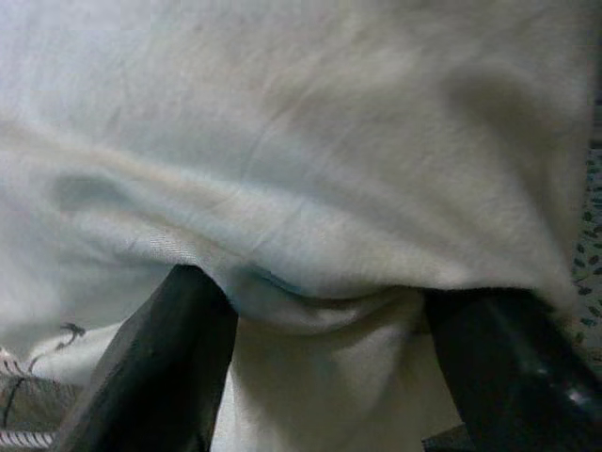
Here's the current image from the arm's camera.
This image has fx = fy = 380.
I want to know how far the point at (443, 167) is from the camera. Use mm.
64 millimetres

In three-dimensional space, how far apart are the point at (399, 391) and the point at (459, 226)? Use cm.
5.2 centimetres

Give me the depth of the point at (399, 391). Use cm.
9.6 centimetres

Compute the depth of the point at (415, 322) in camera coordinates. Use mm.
81 millimetres

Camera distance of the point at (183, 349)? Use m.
0.063 metres

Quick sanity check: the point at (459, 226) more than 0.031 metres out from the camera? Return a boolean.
true

